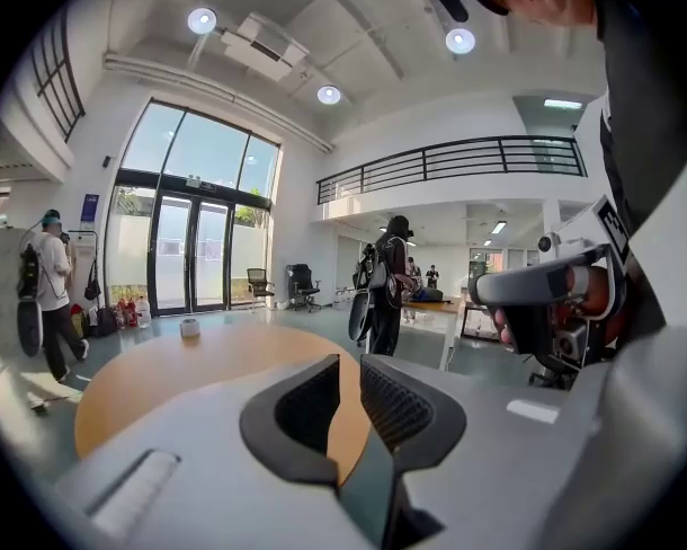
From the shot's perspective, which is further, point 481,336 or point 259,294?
point 259,294

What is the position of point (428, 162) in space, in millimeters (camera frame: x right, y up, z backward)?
(1609, 2134, -2649)

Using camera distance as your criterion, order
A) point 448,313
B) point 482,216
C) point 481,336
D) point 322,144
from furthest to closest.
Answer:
1. point 322,144
2. point 482,216
3. point 481,336
4. point 448,313

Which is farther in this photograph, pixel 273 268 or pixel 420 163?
pixel 273 268

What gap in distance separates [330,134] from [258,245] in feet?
12.111

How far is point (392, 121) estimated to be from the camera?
2.980 meters

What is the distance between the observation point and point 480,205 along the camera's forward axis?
2450mm

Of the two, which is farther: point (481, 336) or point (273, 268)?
point (273, 268)

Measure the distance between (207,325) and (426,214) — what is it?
15.211ft

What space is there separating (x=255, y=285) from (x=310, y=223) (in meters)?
2.161

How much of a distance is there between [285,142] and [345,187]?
192.7 cm

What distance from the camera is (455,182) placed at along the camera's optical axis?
2376mm

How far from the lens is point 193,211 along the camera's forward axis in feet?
8.081

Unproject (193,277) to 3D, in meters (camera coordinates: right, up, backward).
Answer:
(-2.893, -0.059, -2.631)

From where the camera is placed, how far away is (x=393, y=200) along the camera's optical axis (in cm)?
307.7

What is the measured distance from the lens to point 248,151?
3.042 m

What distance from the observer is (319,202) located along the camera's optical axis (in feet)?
14.685

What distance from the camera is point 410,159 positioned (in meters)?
2.829

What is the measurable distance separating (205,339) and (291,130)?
4.811 m

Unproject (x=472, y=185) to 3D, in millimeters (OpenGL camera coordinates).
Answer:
(2159, 1505, -2214)

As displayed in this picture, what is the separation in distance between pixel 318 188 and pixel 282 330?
4.549m

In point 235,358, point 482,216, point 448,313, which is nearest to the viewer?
point 235,358

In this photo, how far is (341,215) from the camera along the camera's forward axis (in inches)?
151.14
